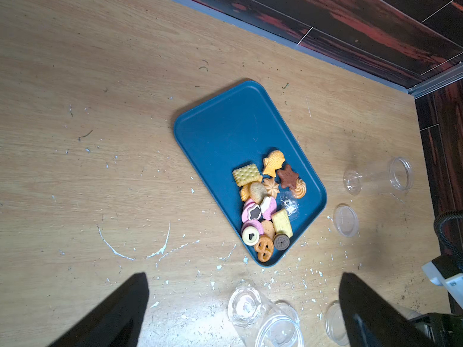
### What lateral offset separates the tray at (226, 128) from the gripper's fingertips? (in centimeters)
2.6 centimeters left

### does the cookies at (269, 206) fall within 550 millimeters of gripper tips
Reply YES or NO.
YES

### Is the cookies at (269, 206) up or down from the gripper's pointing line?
down

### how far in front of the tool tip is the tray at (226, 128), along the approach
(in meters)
0.324 meters

